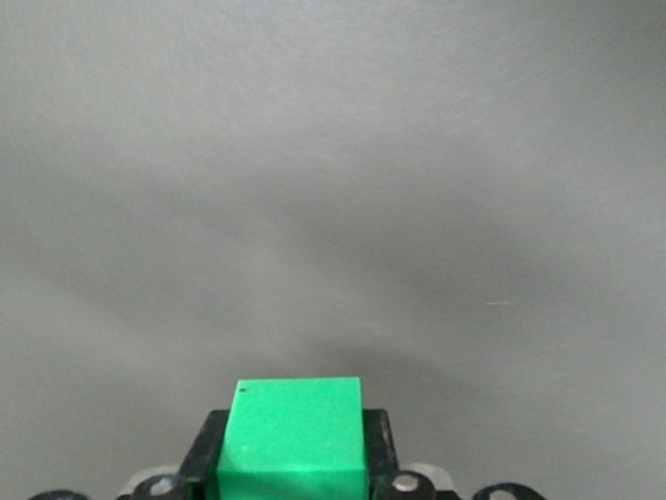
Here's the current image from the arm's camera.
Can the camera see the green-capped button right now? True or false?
False
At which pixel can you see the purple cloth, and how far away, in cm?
Not found
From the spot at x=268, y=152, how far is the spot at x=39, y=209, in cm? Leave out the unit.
9.6
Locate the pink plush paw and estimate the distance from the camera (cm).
No pink plush paw in this image
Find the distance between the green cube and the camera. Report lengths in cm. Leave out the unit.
12.6
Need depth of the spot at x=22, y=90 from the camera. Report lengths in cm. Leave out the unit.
21.1
